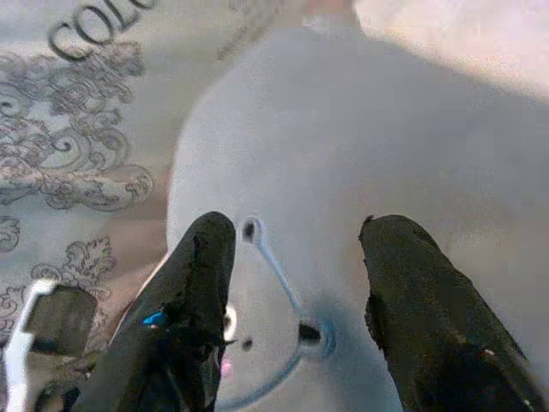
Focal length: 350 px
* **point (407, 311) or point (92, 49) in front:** point (407, 311)
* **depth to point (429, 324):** 63 mm
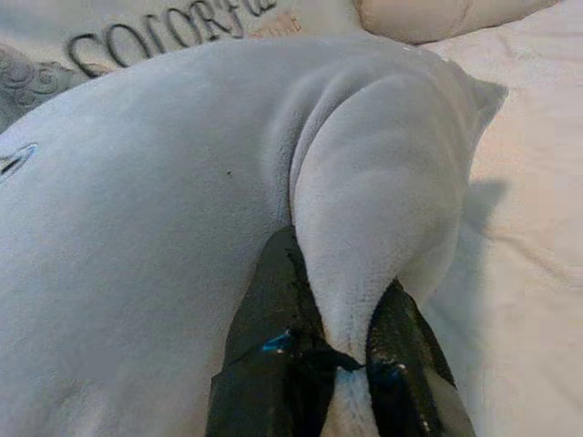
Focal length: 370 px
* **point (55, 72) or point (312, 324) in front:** point (312, 324)
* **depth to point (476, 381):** 267 mm
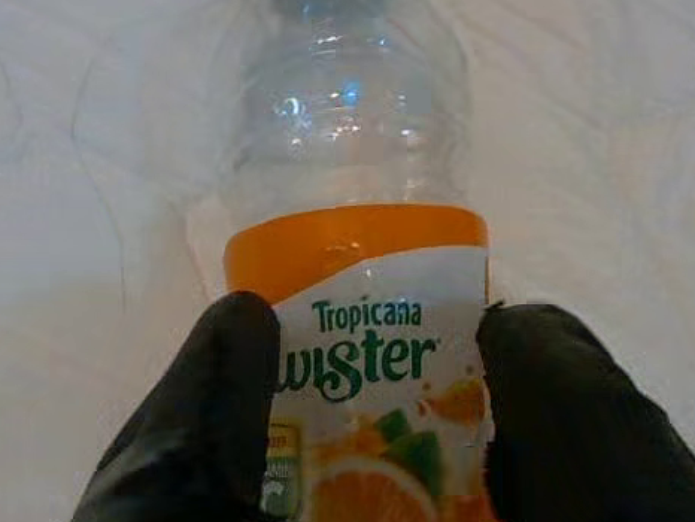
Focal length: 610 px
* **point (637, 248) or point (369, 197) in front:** point (369, 197)
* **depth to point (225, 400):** 75 mm
